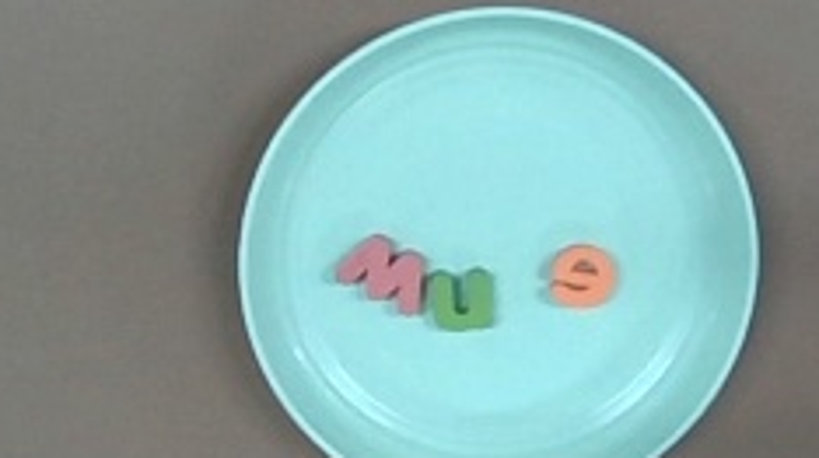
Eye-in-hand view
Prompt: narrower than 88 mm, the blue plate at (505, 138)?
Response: no

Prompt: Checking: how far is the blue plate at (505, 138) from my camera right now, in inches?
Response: 20.5 in

